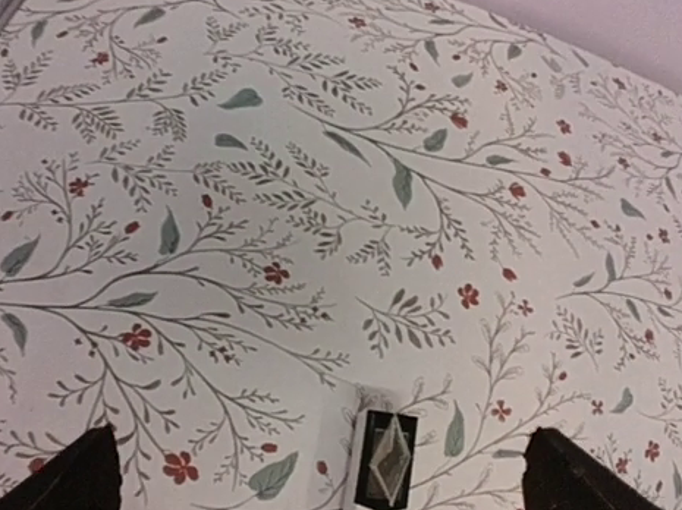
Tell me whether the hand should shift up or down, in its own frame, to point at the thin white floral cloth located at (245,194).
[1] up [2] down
[2]
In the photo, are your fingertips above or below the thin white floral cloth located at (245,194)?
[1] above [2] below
[2]
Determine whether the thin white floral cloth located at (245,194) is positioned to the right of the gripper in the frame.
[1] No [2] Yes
[1]
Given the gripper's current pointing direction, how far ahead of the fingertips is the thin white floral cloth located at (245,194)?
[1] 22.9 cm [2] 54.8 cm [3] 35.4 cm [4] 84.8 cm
[1]
